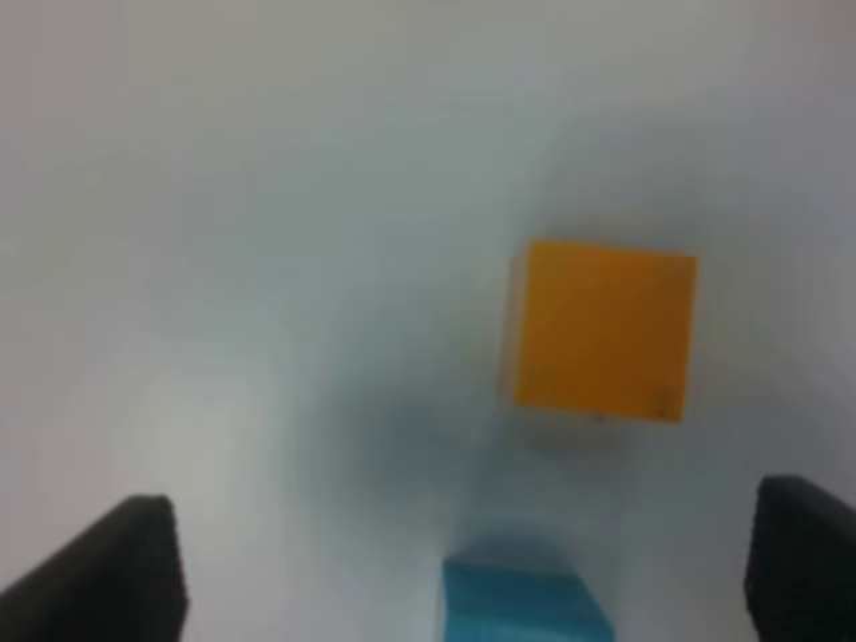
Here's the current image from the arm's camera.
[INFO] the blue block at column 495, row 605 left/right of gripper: right
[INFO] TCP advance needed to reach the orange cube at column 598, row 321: 0.07m
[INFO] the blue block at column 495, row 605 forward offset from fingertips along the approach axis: 0.05m
